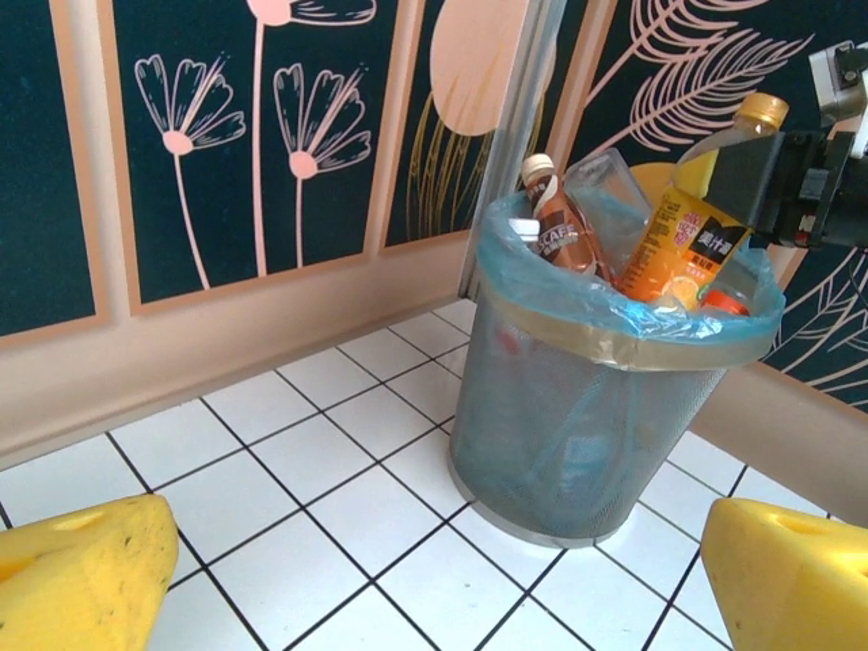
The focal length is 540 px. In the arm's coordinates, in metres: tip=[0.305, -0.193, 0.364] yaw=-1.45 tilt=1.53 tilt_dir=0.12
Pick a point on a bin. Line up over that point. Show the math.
Bin: pixel (589, 380)
Where the gripper would land: below the image
Offset right in the image: about 0.146 m
Offset up in the image: about 0.282 m
Image right, in the arm's axes = (cos(yaw), sin(yaw)) = (cos(-1.45), sin(-1.45)) = (0.121, -0.993)
Image up, in the arm's axes = (-sin(yaw), cos(yaw)) = (0.993, 0.121)
Move = offset right * image right + offset up * image up = 0.146 * (0.121, -0.993) + 0.282 * (0.993, 0.121) = (0.298, -0.111) m
New position = tip + move = (0.305, -0.193) + (0.298, -0.111) = (0.603, -0.304) m
Length of the move = sqrt(0.298^2 + (-0.111)^2) = 0.318 m
Lined up before moving (within 0.02 m)? 0.318 >= 0.02, so no
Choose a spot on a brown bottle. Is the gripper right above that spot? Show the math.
Brown bottle: pixel (567, 243)
Where the gripper would land: below the image
Offset right in the image: about 0.134 m
Offset up in the image: about 0.404 m
Image right, in the arm's axes = (cos(yaw), sin(yaw)) = (cos(-1.45), sin(-1.45)) = (0.121, -0.993)
Image up, in the arm's axes = (-sin(yaw), cos(yaw)) = (0.993, 0.121)
Move = offset right * image right + offset up * image up = 0.134 * (0.121, -0.993) + 0.404 * (0.993, 0.121) = (0.417, -0.084) m
New position = tip + move = (0.305, -0.193) + (0.417, -0.084) = (0.722, -0.277) m
Length of the move = sqrt(0.417^2 + (-0.084)^2) = 0.425 m
Lined up (within 0.02 m)? 0.425 >= 0.02, so no
